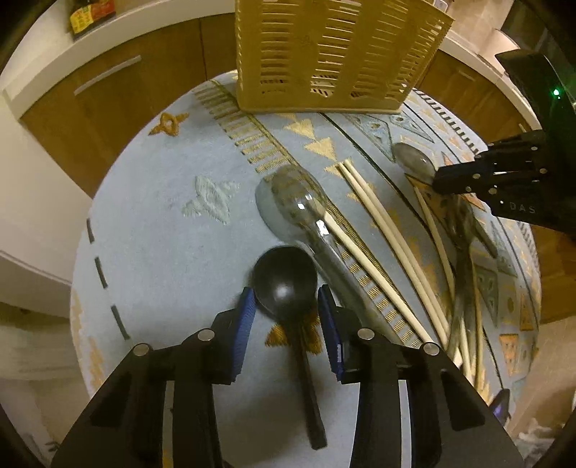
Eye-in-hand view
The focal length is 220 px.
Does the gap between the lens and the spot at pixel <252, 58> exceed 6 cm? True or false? true
